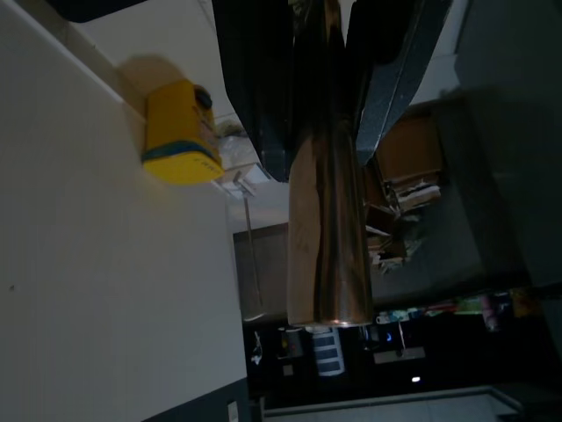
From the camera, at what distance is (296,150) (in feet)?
0.26

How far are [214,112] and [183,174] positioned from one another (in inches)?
10.91

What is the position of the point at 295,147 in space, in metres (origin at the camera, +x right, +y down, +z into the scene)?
(0.003, -0.016, 0.079)

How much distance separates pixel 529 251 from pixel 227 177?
1.12 metres

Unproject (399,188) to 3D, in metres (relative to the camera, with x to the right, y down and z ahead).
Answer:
(0.449, -0.112, 1.335)

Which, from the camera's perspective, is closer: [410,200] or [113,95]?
[113,95]

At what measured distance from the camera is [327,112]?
0.246ft

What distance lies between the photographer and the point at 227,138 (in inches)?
49.18

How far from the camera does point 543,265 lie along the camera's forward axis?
85.2 cm

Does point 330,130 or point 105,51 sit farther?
point 105,51

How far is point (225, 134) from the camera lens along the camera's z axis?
1284 mm

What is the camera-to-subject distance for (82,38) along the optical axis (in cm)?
83.4

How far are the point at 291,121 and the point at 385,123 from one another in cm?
2.0

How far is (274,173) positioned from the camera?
0.296 feet

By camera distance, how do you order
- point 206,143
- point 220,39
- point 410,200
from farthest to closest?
point 410,200 → point 206,143 → point 220,39

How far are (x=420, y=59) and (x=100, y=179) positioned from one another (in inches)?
34.15

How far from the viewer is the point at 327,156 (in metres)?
0.07

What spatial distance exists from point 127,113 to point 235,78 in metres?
1.02

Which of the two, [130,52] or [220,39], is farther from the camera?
[130,52]

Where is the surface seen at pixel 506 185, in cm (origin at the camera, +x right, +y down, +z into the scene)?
(61.3, -8.7, 94.2)

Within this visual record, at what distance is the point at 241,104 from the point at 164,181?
42.26 inches

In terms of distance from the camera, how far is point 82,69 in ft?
2.70

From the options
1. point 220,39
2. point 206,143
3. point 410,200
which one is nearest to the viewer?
point 220,39
